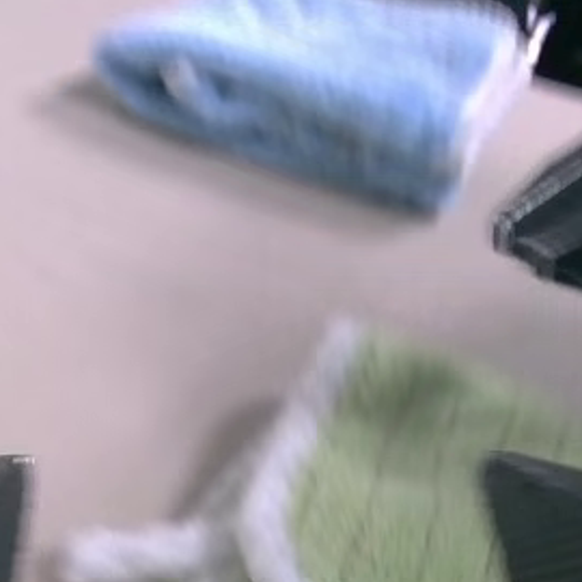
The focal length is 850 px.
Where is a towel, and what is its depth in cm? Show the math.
Position in the image: (363, 87)
Edge pixels: (115, 29), (502, 115)
Apparent size = √((502 - 115)² + (115 - 29)²) = 396 px
Actual size ≈ 16.5 cm
Depth = focal length × actual size / apparent size = 850 × 16.5 / 396 = 35.4 cm
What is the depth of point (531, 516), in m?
0.094
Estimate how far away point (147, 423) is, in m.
0.211
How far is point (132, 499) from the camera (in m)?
0.188
